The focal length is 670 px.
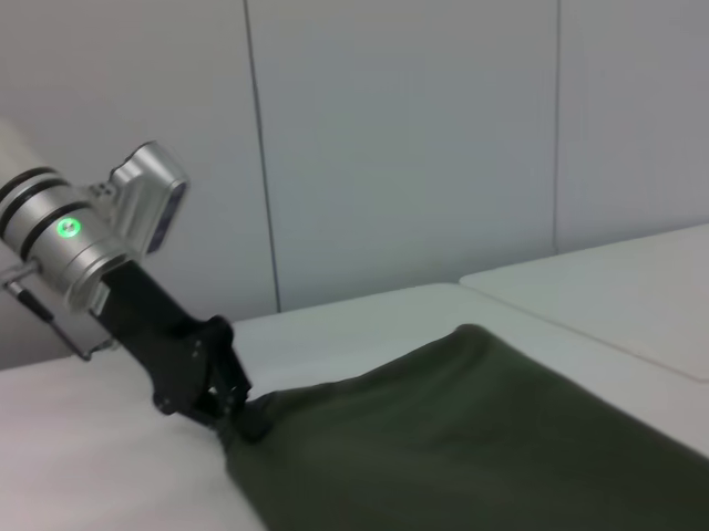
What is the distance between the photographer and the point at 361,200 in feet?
2.677

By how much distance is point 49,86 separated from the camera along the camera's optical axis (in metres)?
0.668

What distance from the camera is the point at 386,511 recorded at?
36.0cm

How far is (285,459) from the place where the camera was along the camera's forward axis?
1.368 ft

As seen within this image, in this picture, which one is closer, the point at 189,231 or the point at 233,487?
the point at 233,487

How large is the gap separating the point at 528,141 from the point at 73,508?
69.2 centimetres

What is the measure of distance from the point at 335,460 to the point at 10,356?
0.454 m

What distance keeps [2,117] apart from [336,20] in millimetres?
359

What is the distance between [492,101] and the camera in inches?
33.40

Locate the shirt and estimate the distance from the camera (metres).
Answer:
(465, 444), 0.426 metres

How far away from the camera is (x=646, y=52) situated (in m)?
0.912

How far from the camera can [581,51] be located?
0.876 metres

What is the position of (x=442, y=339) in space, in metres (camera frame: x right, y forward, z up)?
(0.071, 0.588, -0.063)

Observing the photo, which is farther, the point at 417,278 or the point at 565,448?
the point at 417,278

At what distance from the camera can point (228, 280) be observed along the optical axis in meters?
0.777

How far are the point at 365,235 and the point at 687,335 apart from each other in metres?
0.379

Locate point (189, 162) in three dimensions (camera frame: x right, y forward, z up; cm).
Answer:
(-18.7, 73.3, 11.4)

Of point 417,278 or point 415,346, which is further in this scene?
point 417,278
